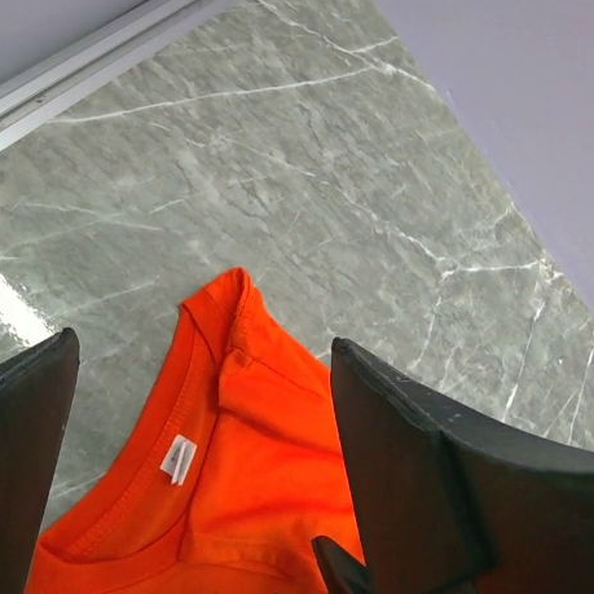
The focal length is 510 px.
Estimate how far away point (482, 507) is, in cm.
6.2
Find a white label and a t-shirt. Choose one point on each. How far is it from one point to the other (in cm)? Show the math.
White label: pixel (177, 461), depth ≈ 33.4 cm
T-shirt: pixel (220, 489), depth ≈ 34.7 cm
Difference in the image plane ≈ 3.7 cm
Depth difference = 34.7 - 33.4 = 1.3 cm
Distance = sqrt(difference in the image plane^2 + depth difference^2) = sqrt(3.7^2 + 1.3^2) = 3.9 cm
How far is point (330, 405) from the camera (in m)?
0.381
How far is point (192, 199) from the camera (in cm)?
38.6
